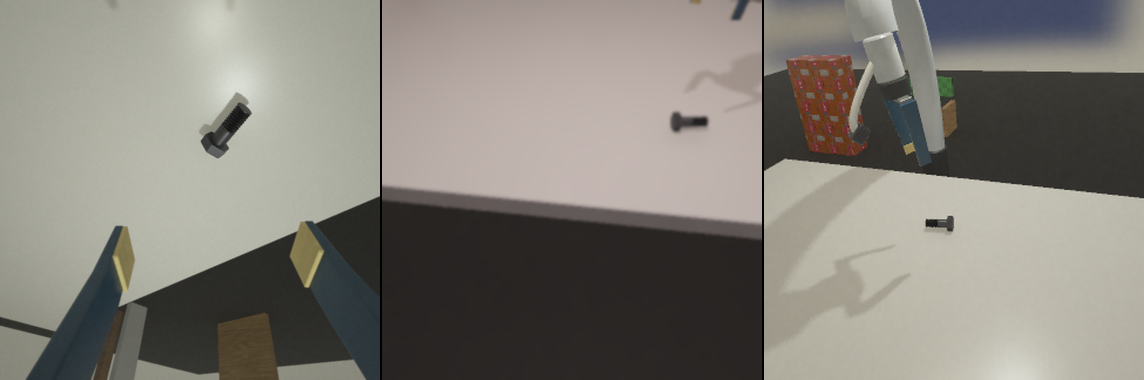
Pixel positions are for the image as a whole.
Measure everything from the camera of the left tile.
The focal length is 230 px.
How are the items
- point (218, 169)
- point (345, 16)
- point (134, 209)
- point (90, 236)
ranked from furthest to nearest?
point (90, 236)
point (134, 209)
point (218, 169)
point (345, 16)

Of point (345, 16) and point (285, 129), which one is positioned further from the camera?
point (285, 129)

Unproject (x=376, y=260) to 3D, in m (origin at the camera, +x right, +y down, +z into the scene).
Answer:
(1.276, 0.484, 1.561)

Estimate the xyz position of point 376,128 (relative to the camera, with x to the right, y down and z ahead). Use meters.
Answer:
(0.223, -0.073, 0.273)

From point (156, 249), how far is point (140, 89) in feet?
1.085

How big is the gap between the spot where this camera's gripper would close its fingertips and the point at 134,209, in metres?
0.310

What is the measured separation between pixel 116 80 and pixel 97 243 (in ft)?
1.142

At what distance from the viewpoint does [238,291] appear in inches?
79.67

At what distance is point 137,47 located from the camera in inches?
9.03

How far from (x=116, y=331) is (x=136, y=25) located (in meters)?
2.818

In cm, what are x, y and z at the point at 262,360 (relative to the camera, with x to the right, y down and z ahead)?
(66.1, 156.2, 209.2)

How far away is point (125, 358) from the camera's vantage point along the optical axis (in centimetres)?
203.4

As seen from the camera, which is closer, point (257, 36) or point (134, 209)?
point (257, 36)

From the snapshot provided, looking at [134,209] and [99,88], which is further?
[134,209]

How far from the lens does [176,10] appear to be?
207mm

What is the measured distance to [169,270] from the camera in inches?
21.54

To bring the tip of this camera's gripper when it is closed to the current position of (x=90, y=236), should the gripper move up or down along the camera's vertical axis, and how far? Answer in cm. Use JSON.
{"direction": "down", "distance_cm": 7.0}

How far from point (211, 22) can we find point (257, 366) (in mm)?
2651

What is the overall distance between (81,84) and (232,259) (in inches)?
62.78

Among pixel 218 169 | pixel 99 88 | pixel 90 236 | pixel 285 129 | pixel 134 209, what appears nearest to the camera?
pixel 99 88

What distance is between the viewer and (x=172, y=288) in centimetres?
205.8

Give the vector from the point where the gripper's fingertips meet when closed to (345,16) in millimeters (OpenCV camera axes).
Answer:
(127, -179, 92)

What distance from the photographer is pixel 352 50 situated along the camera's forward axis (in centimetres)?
22.0

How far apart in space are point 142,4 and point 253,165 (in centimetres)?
21.9

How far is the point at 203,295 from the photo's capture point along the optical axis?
2.119m

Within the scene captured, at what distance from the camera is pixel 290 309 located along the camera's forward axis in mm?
2227

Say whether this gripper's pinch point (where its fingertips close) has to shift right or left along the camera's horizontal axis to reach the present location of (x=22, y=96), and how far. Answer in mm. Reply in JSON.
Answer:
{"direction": "left", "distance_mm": 210}
